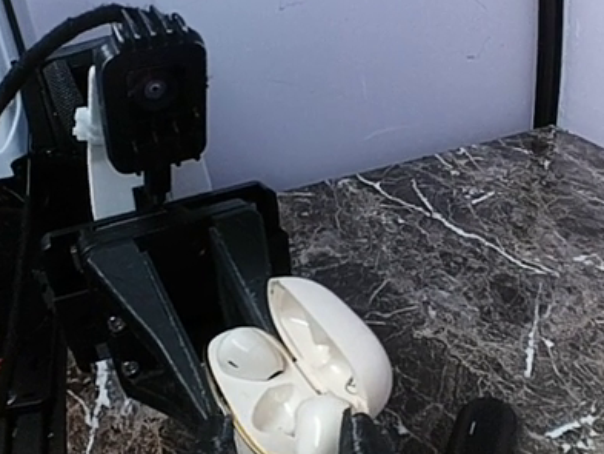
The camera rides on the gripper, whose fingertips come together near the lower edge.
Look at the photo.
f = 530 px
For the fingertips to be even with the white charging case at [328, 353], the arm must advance thirty-two millimetres.
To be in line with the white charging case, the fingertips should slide ten millimetres right.
